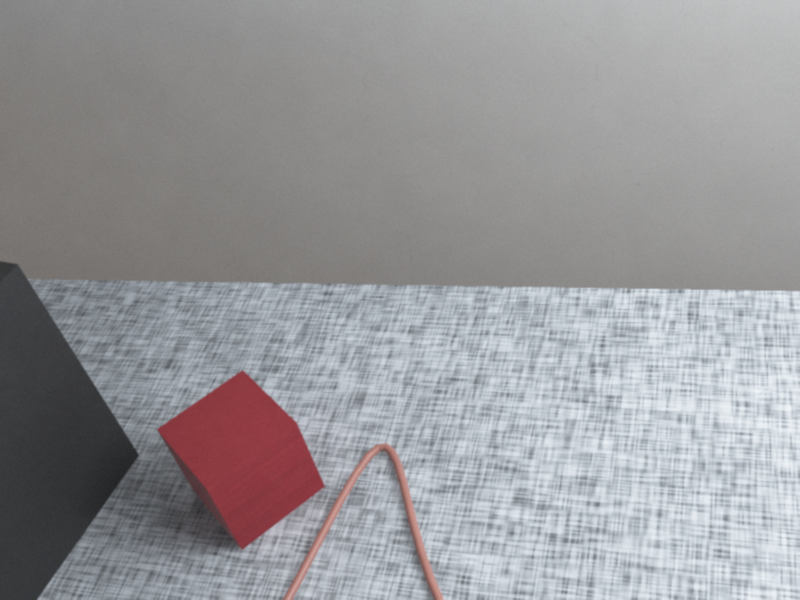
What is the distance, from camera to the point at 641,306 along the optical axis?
45.6cm

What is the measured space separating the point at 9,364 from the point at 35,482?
53 mm

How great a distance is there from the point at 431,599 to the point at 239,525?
3.31 inches

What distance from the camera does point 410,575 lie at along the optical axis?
379 mm

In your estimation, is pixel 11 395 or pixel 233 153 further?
pixel 233 153

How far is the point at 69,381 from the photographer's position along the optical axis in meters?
0.41

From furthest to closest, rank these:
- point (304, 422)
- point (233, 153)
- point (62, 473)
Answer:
point (233, 153) → point (304, 422) → point (62, 473)

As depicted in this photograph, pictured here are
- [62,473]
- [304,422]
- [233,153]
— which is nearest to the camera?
[62,473]

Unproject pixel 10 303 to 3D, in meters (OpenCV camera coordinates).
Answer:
(-0.149, 0.001, 0.375)

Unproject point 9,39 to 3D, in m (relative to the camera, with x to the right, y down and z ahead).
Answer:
(-0.287, -0.191, 0.720)

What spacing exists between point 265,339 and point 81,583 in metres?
0.14

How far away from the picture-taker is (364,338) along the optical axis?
1.573 feet

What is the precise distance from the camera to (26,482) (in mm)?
394

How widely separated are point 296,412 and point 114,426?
0.266 ft

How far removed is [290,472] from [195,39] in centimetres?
38.6

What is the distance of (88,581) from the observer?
1.343 ft

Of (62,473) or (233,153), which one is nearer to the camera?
(62,473)

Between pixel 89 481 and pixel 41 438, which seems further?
pixel 89 481

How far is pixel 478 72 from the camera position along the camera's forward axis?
0.64 metres

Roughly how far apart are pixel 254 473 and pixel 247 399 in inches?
1.29

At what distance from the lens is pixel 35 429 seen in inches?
15.54

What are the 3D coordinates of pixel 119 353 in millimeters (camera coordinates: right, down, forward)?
(-146, 28, 510)

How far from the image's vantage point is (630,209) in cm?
69.0
